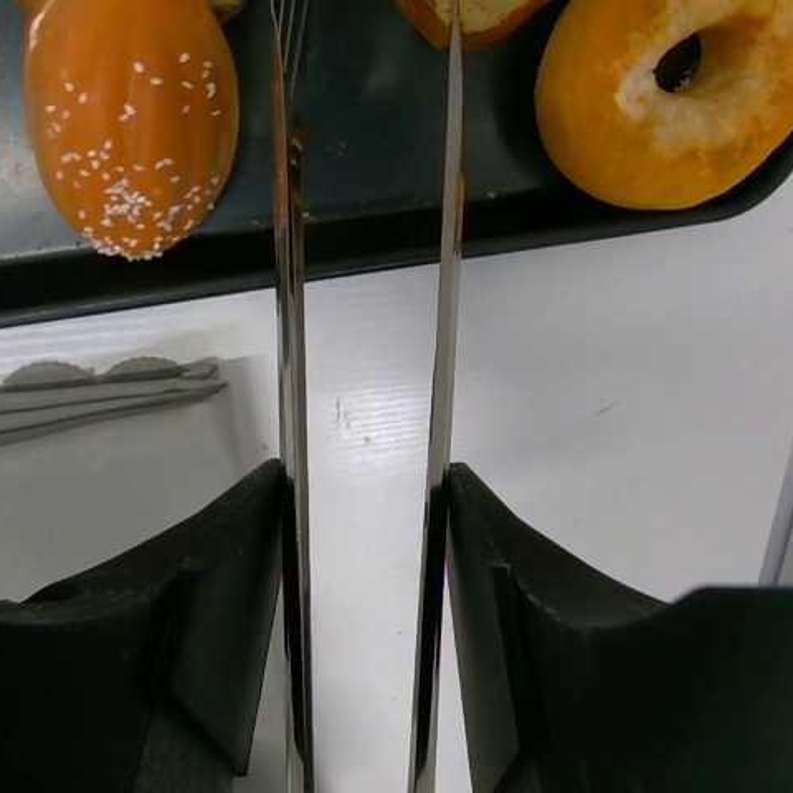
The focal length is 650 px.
How far are the tips of the gripper jaws from the sesame bun at (x=129, y=118)? In cm, please. ~10.4 cm
